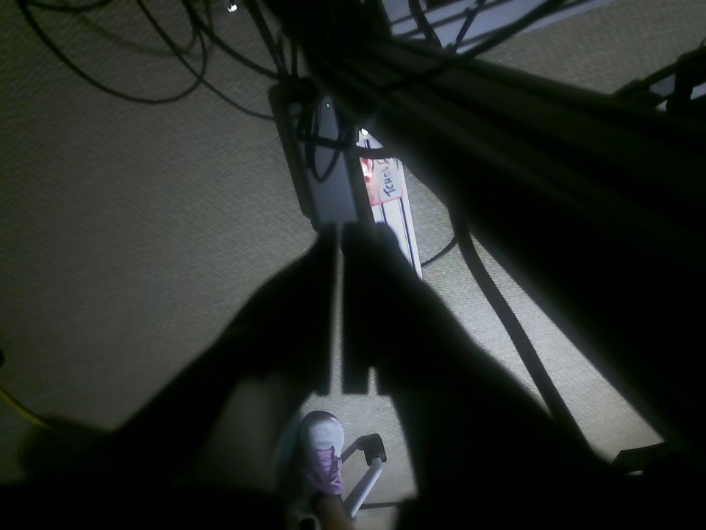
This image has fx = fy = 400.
Between pixel (x=90, y=308) and pixel (x=161, y=168), the one that lies farther from the camera is pixel (x=90, y=308).
Between pixel (x=31, y=236) and pixel (x=12, y=96), the one that lies farther from the camera is pixel (x=31, y=236).
From the viewpoint of this photo, pixel (x=285, y=59) is 56.6 centimeters away.
The estimated distance from pixel (x=351, y=169) to pixel (x=31, y=236) is 52.8 centimeters.
